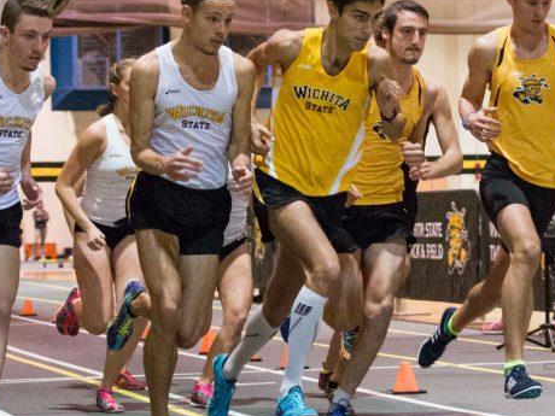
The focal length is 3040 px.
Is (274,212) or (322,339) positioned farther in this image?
(322,339)

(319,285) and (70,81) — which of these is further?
(70,81)

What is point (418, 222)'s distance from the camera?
3363 cm

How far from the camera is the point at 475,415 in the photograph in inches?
650

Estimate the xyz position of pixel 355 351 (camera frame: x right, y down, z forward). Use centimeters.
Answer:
(38, 71, 1494)

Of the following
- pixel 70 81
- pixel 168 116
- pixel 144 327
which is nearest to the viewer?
pixel 168 116

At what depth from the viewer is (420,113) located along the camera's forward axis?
54.2 ft

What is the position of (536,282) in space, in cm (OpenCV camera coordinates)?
(244, 71, 2866)

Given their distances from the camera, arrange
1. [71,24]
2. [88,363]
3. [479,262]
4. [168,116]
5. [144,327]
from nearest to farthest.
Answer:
1. [168,116]
2. [144,327]
3. [88,363]
4. [479,262]
5. [71,24]

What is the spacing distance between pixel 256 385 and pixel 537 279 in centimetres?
858

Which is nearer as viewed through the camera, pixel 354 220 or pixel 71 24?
pixel 354 220

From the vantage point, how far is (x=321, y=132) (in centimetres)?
1442

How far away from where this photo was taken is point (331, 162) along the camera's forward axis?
47.3ft

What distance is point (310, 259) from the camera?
14000 mm

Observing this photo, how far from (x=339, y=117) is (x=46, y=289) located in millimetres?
36070

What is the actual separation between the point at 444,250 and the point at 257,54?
58.3 ft

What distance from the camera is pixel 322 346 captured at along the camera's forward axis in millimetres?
26182

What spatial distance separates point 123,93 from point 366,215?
3.16m

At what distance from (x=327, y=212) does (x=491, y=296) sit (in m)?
2.26

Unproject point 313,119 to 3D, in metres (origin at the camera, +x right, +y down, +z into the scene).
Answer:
(0.17, -0.42, 14.42)

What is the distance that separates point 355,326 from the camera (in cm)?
1615

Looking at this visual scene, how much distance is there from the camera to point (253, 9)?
37.9 metres

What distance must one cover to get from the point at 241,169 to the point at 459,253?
18233 millimetres
